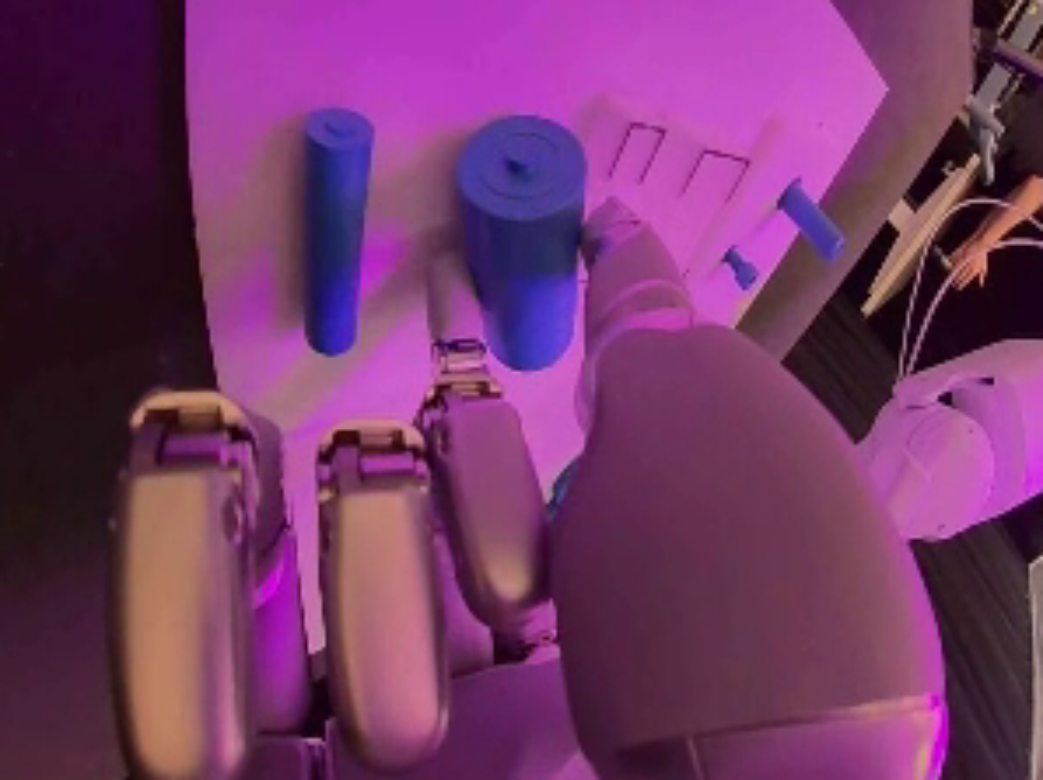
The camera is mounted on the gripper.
Prompt: Set the gripper width for the blue cylinder at (523, 176): how wide is it in inches? Roughly is fine. Just the number.
Response: 1

